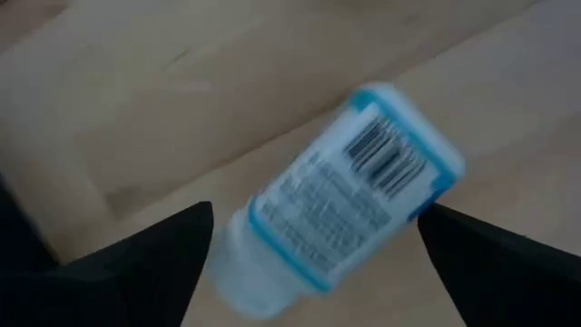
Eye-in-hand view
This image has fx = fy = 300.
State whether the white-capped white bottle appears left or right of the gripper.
right

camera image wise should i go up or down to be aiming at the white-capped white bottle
up

